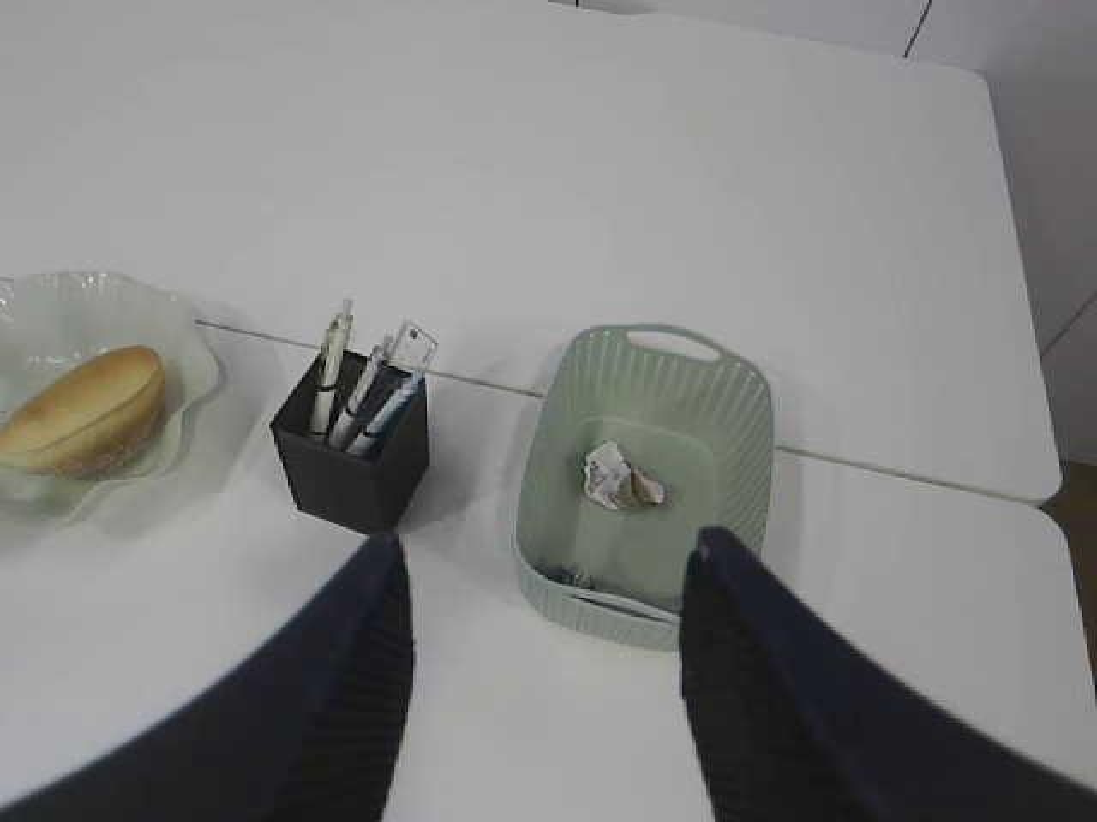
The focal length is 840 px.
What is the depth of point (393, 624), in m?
0.106
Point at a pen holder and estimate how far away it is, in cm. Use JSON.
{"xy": [352, 449], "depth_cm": 54.8}
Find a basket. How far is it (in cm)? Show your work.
Position in the image: (566, 516)
Opposite edges: (614, 639), (682, 331)
Apparent size = sqrt((682 - 614)^2 + (639 - 331)^2) = 315 px
Real size ≈ 22.9 cm
Depth = focal length * real size / apparent size = 840 * 22.9 / 315 = 61.1 cm
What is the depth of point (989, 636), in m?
0.581
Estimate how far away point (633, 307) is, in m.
0.740
